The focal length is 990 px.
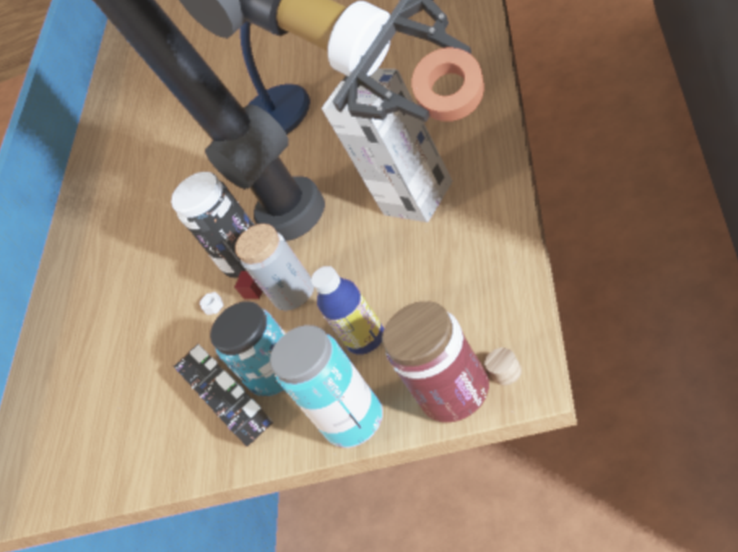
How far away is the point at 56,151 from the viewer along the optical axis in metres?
1.766

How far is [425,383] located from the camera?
103.7cm

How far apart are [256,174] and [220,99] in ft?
0.354

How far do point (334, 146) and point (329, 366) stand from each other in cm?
54.3

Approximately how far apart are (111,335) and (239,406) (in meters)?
0.333

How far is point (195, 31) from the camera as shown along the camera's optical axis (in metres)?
1.902

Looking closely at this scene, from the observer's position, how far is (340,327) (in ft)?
3.860

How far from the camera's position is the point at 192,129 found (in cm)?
169.3

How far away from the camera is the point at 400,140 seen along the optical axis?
4.063 feet

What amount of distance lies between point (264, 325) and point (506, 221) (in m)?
0.337

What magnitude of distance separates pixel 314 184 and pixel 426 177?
192mm

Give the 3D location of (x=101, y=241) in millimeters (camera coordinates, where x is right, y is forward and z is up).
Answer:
(-431, 1595, 56)

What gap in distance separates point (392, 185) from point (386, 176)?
1.8 centimetres

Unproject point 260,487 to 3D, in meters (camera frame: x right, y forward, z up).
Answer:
(-0.128, 1.165, -0.252)

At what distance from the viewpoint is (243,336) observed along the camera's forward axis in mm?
1165

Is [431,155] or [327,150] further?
[327,150]

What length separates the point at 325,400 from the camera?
1.059 m

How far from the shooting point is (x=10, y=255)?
156.1 cm

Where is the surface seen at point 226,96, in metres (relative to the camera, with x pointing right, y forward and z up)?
(-0.183, 1.285, 0.231)
